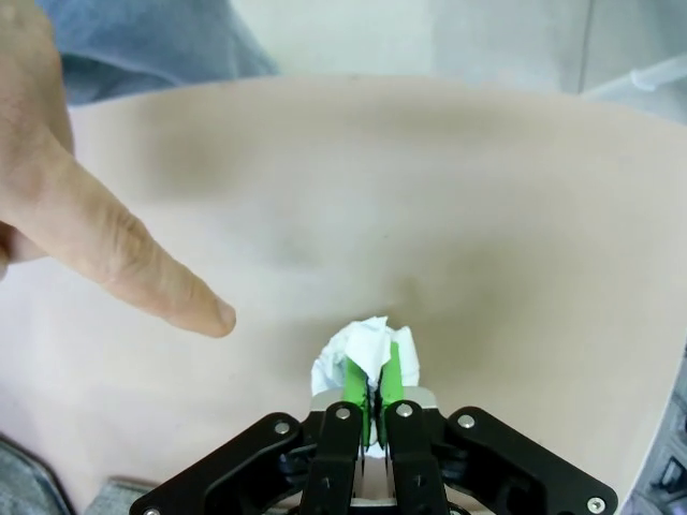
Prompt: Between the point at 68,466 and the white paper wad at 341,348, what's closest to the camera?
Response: The white paper wad at 341,348.

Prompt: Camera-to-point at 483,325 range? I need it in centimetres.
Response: Approximately 17.8 cm.

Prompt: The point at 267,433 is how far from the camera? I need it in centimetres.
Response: Approximately 9.9 cm.

